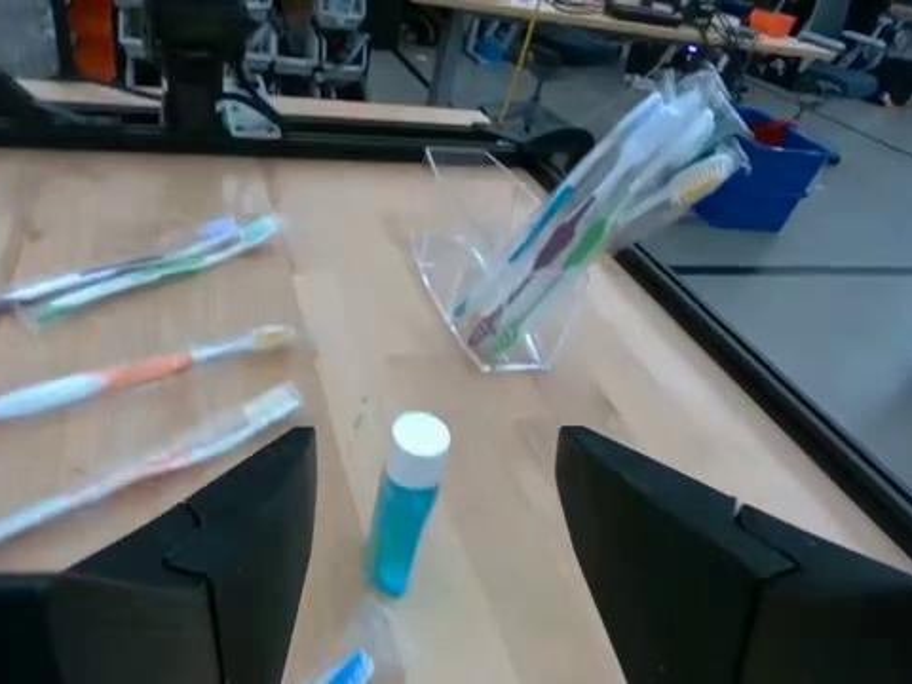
> For the small blue bottle at pixel 415,468 to end up at the toothbrush at pixel 52,396, does it shift right or left?
left
> Does the gripper undershoot the toothbrush at pixel 52,396 with its fingertips when it advances 300 mm in its pointing direction? Yes or no?
no
> Looking at the photo, should the gripper move up or down to decrease its distance from the small blue bottle at pixel 415,468?
down
